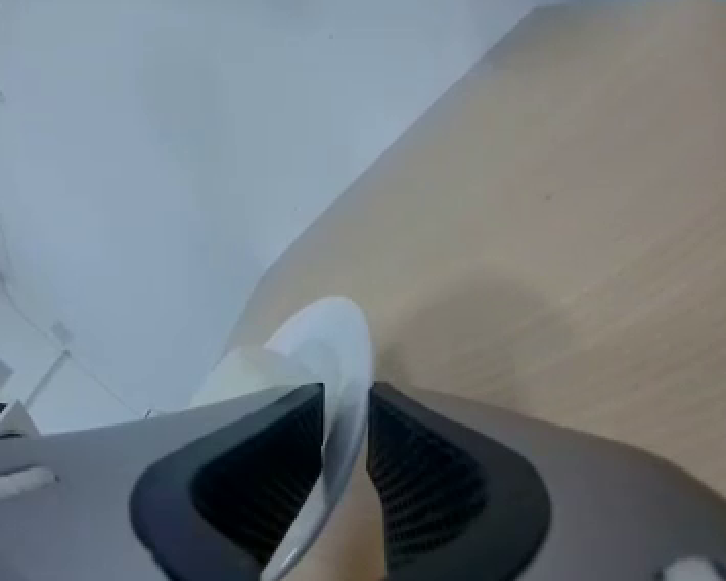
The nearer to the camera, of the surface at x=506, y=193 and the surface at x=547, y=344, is the surface at x=547, y=344.
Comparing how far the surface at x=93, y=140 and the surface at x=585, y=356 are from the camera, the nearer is the surface at x=585, y=356.
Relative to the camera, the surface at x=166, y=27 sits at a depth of 45.7 cm.
